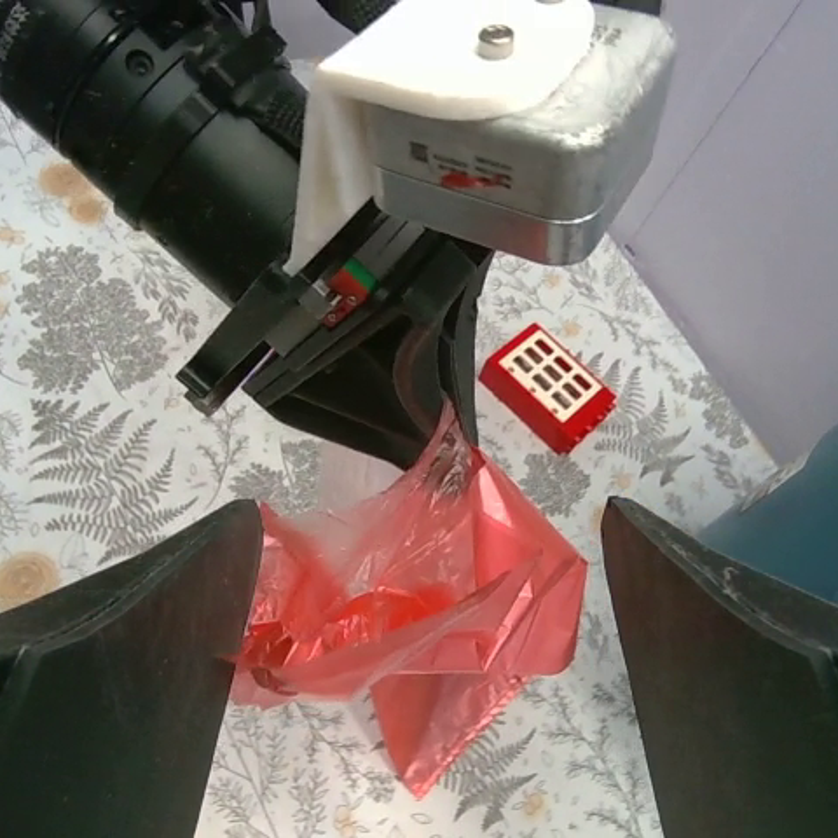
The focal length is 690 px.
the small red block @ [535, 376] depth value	565mm
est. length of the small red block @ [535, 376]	99mm
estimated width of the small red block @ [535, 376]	69mm
